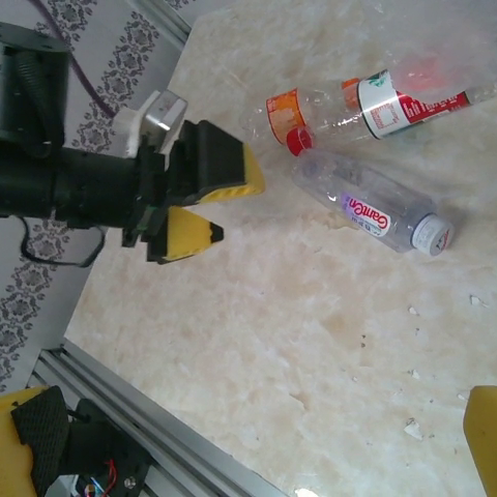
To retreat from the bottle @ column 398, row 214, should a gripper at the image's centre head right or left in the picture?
left
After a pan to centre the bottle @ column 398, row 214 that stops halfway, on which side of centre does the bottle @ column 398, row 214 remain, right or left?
right
